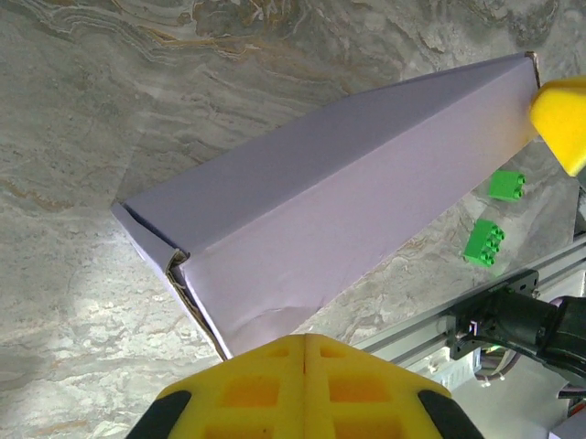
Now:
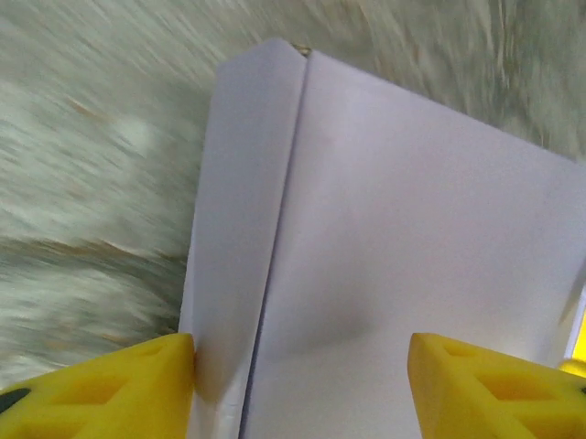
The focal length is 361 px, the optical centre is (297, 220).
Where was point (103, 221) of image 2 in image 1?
out of view
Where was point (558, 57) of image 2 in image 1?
out of view
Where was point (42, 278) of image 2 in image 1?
out of view
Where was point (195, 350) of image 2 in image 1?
on the gripper
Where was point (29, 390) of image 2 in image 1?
on the gripper
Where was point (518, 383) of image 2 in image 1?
on the gripper
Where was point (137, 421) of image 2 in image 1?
on the gripper
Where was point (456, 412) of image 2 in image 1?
on the gripper
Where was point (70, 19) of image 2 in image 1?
out of view
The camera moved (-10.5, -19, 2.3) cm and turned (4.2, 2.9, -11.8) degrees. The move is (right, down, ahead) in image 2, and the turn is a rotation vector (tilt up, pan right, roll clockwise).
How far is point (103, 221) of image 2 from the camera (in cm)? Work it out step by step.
Match in image 1: out of view, so can't triangulate
Depth by eye ≈ 11.1 cm
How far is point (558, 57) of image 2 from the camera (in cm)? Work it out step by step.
Match in image 1: out of view, so can't triangulate
Depth by eye ≈ 23.8 cm
